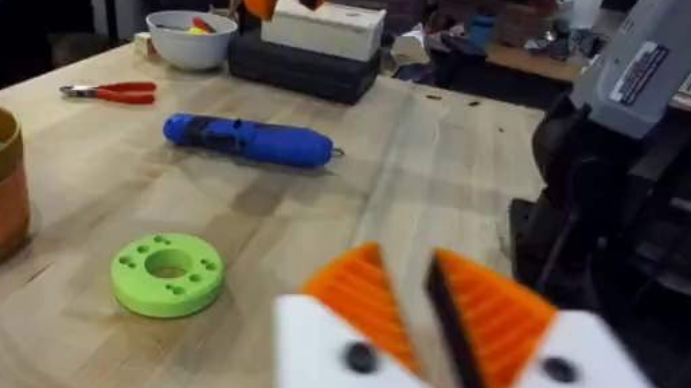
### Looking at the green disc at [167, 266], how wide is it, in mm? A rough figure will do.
84

